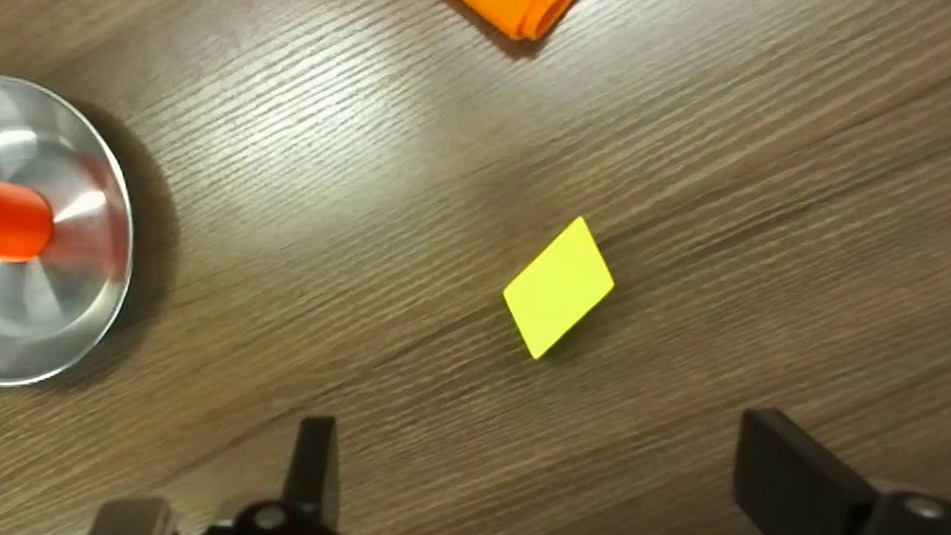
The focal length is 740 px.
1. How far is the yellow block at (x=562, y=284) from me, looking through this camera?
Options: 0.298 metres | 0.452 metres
0.298 metres
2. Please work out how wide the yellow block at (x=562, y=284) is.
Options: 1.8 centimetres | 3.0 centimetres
3.0 centimetres
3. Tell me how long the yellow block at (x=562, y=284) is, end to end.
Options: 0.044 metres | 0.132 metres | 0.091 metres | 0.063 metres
0.044 metres
